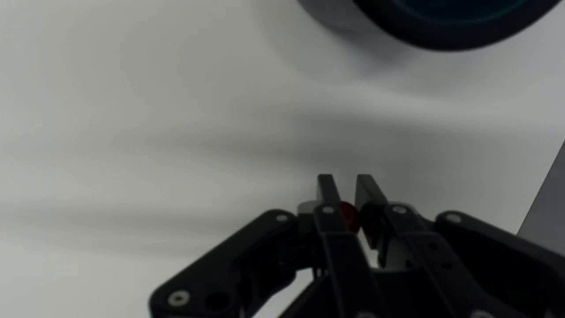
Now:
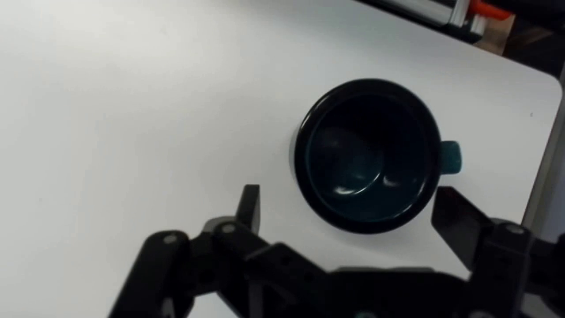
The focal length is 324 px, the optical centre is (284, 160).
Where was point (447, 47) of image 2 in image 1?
out of view
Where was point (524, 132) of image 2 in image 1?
out of view
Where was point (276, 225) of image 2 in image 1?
[268, 57]
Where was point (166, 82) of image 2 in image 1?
out of view
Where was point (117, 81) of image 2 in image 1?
out of view
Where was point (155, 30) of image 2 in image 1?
out of view
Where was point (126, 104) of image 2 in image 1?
out of view
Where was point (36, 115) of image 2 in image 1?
out of view
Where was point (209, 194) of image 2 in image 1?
[143, 16]
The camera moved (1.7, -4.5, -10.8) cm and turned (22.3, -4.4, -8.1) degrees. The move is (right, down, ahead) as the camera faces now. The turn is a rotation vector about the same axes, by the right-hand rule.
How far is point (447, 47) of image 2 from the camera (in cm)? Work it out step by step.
Match in image 1: out of view, so can't triangulate
Depth by eye ~ 31.0 cm
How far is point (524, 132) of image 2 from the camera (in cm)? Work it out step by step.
Match in image 1: out of view, so can't triangulate
Depth by eye ~ 31.9 cm
